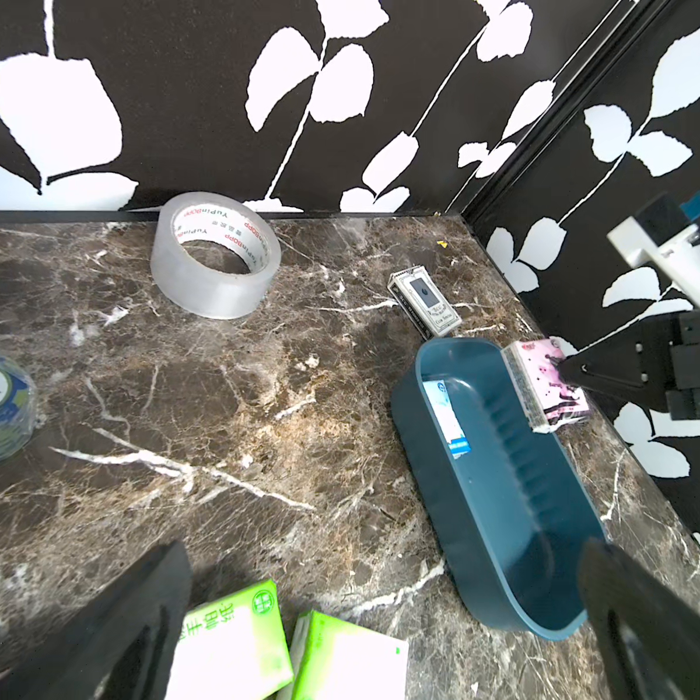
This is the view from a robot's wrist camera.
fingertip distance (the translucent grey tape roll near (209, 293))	28.3 cm
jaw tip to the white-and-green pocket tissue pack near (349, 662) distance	19.9 cm
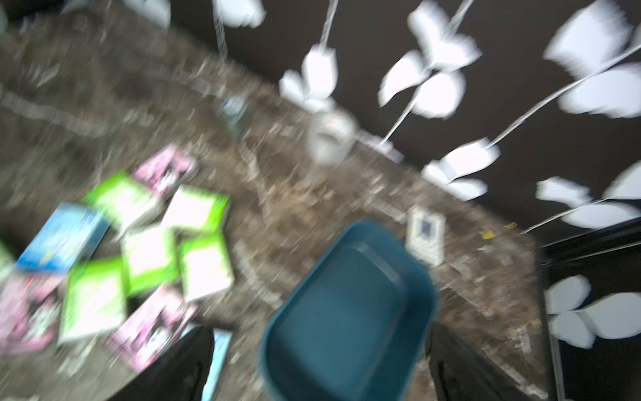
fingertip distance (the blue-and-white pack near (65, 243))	34.6 cm
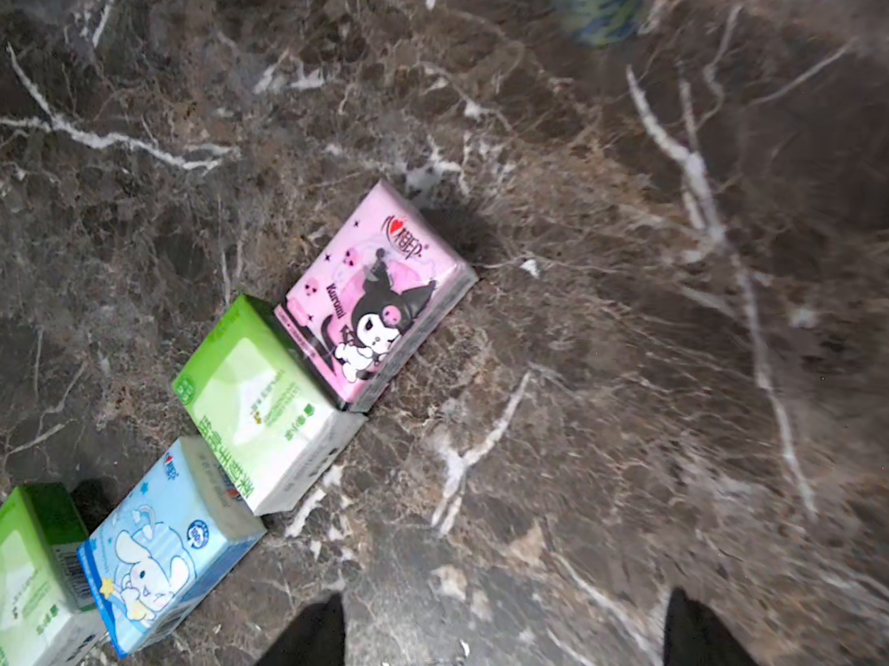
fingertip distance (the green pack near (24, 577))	27.1 cm
